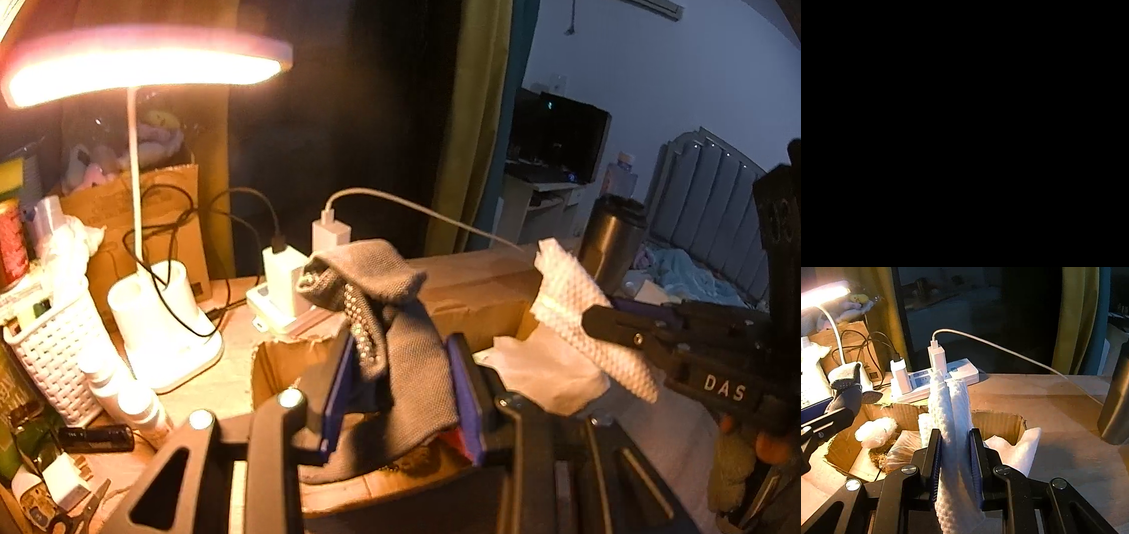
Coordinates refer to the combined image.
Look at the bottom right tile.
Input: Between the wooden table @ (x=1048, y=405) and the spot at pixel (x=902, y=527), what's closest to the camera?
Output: That's the spot at pixel (x=902, y=527).
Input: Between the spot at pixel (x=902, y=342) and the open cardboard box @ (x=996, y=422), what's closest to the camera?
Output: That's the open cardboard box @ (x=996, y=422).
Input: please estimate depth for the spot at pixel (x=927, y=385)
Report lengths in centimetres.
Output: Its depth is about 37.4 centimetres.
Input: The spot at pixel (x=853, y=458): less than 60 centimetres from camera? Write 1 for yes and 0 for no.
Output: 1
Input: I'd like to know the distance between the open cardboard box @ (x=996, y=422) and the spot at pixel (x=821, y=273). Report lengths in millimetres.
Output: My estimate is 590 millimetres.
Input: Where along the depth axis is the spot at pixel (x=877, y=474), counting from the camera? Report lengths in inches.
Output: Approximately 9.7 inches.
